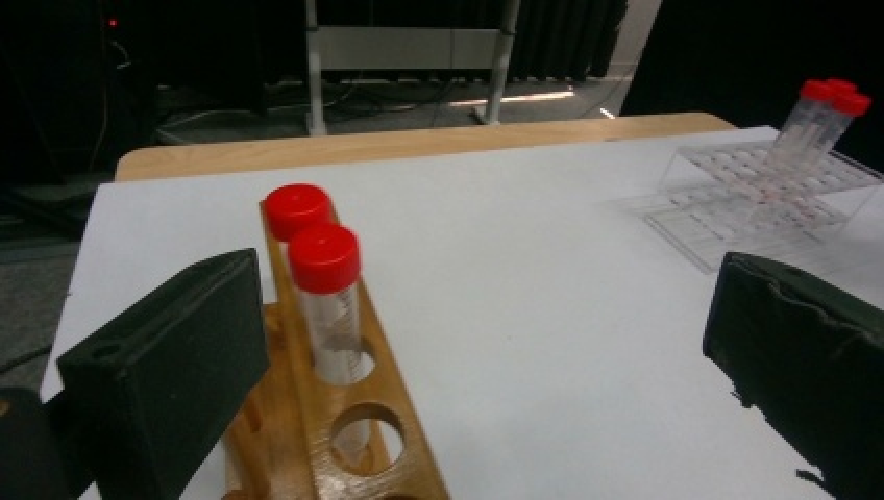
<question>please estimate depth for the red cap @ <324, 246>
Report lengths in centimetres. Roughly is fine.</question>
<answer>13</answer>
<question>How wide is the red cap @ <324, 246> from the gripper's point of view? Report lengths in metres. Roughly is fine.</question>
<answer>0.02</answer>
